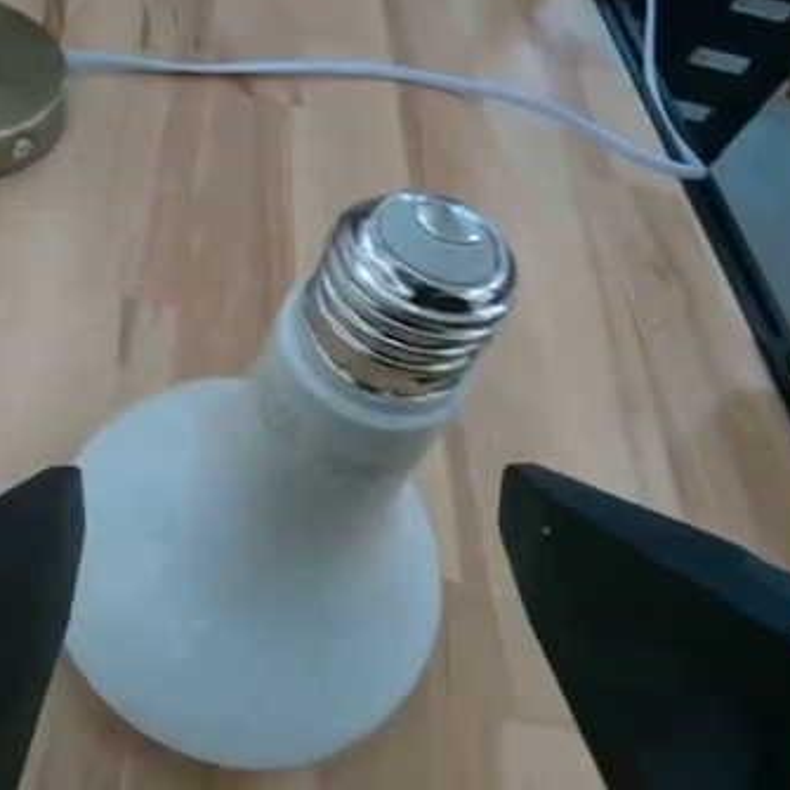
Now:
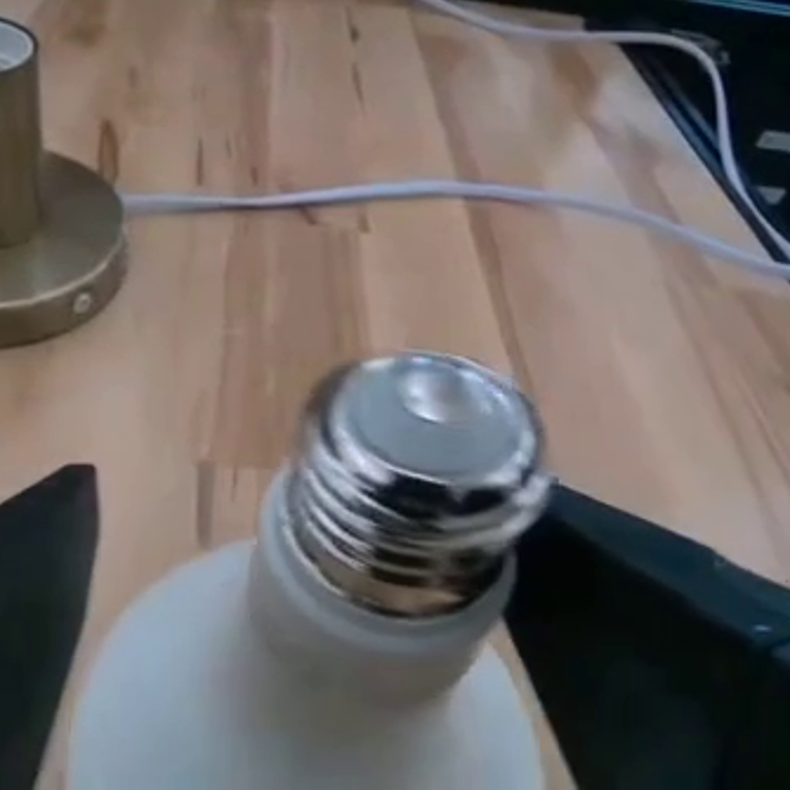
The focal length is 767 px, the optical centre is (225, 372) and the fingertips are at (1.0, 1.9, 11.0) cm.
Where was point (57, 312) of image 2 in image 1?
out of view
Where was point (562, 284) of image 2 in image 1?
[476, 167]
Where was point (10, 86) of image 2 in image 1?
out of view
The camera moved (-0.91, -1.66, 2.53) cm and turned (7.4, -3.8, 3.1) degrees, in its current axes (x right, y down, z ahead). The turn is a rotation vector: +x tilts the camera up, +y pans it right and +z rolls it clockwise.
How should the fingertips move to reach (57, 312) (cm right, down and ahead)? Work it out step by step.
Same point in image 1: out of view, so can't triangulate
Estimated depth ~ 24.7 cm
Right of the camera = (x - centre x) * depth / focal length = (57 - 225) * 24.7 / 767 = -5.4 cm
Down from the camera = (y - centre y) * depth / focal length = (312 - 372) * 24.7 / 767 = -1.9 cm
Offset = (right, down, depth) - fingertips = (-5.4, -1.9, 24.7) - (1.0, 1.9, 11.0) = (-6.4, -3.8, 13.7) cm
Is that point where the fingertips would close? no
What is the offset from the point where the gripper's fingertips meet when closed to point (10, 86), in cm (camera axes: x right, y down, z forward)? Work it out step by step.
Same point in image 1: out of view, so can't triangulate
Estimated depth ~ 22.2 cm
Right of the camera = (x - centre x) * depth / focal length = (10 - 225) * 22.2 / 767 = -6.2 cm
Down from the camera = (y - centre y) * depth / focal length = (86 - 372) * 22.2 / 767 = -8.3 cm
Offset = (right, down, depth) - fingertips = (-6.2, -8.3, 22.2) - (1.0, 1.9, 11.0) = (-7.2, -10.2, 11.2) cm
Is that point where the fingertips would close? no
